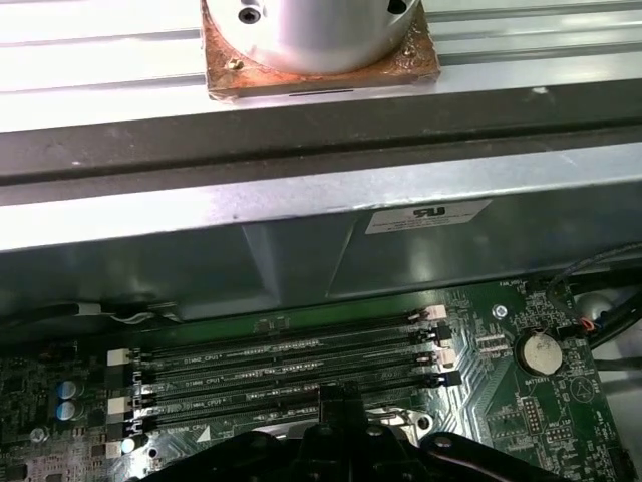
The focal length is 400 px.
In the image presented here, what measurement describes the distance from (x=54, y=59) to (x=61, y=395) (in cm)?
21.8

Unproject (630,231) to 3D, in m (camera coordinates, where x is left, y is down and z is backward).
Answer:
(-0.122, -0.005, -0.154)

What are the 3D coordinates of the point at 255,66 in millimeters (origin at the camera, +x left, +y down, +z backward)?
(42, -118, -261)

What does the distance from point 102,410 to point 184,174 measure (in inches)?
6.73

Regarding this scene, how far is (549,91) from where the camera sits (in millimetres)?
67

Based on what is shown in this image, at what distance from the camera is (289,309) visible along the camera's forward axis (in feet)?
0.65

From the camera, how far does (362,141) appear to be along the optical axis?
6.3 cm

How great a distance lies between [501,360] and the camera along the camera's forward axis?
0.661ft

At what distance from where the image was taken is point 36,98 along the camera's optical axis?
252 mm

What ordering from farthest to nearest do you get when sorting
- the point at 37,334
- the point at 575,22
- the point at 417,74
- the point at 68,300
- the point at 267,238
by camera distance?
the point at 575,22
the point at 417,74
the point at 37,334
the point at 68,300
the point at 267,238

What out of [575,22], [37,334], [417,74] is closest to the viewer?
[37,334]

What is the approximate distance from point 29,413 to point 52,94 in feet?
0.63

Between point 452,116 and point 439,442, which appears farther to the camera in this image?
point 439,442

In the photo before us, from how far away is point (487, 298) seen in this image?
8.29 inches

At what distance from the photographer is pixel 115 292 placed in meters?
0.14

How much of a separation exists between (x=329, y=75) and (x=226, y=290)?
17.4cm

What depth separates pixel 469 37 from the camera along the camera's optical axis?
11.27 inches

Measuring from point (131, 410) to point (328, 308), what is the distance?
100mm

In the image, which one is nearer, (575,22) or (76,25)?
(76,25)

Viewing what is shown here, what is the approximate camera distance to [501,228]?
121mm

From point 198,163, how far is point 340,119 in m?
0.02

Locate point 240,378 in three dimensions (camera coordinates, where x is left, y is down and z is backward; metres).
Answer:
(0.038, 0.064, -0.190)

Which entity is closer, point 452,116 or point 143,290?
point 452,116
